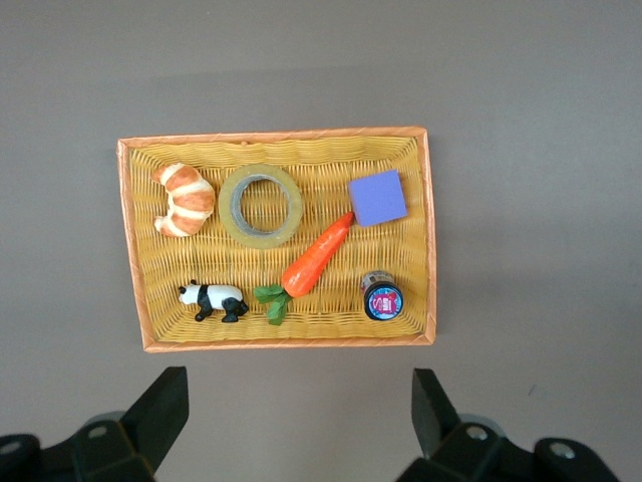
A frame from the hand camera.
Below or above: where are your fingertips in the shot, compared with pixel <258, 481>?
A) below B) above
B)
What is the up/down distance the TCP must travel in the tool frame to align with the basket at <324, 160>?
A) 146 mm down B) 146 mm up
B)
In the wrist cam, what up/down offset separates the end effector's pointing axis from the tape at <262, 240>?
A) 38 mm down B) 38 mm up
B)
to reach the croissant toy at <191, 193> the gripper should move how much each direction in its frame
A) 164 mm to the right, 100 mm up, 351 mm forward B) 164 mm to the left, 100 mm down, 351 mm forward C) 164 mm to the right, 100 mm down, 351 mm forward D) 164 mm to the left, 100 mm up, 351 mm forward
D)
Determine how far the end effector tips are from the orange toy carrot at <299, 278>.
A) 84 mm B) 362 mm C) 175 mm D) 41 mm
B)
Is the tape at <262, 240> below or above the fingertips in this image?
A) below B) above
B)
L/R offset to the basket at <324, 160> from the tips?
10 mm to the right
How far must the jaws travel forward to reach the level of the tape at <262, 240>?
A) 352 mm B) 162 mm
A)
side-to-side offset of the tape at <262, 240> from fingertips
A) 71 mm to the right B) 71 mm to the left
B)
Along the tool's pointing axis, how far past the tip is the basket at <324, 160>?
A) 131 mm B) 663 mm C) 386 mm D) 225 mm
C)
